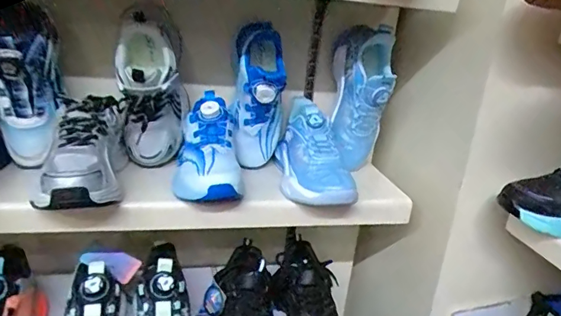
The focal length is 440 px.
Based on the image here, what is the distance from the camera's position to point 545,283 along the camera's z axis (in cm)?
73.4

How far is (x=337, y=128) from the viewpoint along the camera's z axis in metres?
0.738

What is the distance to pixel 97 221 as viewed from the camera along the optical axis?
1.873ft

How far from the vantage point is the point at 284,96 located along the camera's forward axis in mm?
773

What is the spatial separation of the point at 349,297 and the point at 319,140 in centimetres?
46.3

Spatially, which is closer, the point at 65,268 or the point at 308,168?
the point at 308,168

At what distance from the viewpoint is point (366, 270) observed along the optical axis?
0.947m

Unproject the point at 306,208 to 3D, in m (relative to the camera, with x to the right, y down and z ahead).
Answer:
(0.039, 0.073, 0.646)

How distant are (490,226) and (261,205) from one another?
0.355 metres

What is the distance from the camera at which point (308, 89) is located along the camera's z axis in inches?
30.79

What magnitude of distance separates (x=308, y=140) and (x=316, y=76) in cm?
15.6

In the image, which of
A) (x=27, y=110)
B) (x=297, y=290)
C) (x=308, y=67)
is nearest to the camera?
(x=27, y=110)

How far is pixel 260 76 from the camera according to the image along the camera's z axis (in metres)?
0.652

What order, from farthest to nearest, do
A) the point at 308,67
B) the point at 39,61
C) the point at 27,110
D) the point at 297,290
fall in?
the point at 308,67, the point at 297,290, the point at 27,110, the point at 39,61

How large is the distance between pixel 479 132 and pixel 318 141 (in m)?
0.229

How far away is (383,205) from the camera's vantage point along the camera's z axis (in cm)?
67.2

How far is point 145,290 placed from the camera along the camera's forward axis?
65.4cm

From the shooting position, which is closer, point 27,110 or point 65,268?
point 27,110

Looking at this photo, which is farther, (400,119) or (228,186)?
(400,119)

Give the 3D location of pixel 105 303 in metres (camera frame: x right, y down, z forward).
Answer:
(-0.248, 0.206, 0.624)

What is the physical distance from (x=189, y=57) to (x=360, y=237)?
1.666 feet

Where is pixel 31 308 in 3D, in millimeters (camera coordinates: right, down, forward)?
(-358, 217, 634)

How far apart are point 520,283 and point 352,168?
331mm
